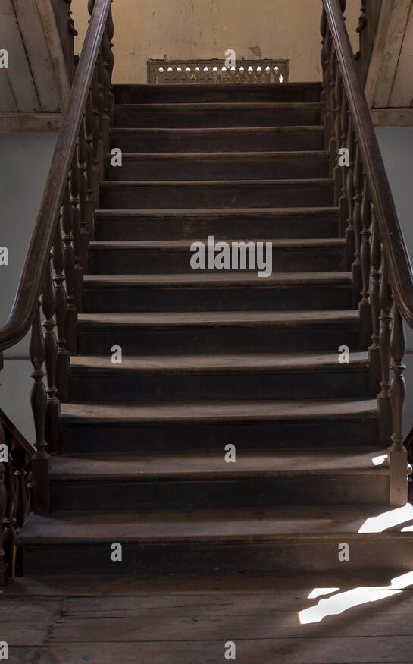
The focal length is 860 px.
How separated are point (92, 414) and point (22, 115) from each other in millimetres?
2263

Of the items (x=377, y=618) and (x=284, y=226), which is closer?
(x=377, y=618)

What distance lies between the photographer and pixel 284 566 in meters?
2.95

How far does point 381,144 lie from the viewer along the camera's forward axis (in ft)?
18.2

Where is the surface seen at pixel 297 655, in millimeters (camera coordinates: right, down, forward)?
(254, 898, 2448)

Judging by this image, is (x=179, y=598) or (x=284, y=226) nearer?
(x=179, y=598)

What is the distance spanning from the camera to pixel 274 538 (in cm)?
293

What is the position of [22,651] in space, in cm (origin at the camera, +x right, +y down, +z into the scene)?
(-52, 90, 251)

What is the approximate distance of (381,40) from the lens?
4334mm

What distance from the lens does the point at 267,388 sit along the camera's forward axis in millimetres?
3636

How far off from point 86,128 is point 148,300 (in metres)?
0.95

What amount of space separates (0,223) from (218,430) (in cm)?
284

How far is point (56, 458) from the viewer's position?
3.35 metres

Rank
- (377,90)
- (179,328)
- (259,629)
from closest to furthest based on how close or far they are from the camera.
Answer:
1. (259,629)
2. (179,328)
3. (377,90)

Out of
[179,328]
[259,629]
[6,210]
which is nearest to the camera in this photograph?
[259,629]

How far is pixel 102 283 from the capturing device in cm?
402

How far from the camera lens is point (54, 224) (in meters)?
3.25

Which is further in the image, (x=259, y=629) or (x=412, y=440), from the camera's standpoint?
(x=412, y=440)

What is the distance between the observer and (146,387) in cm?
365

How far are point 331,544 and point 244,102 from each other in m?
3.20

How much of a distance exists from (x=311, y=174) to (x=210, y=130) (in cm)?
64

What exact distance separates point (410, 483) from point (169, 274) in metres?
2.65

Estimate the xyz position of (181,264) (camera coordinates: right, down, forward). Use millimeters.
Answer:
(-123, -334, 4268)
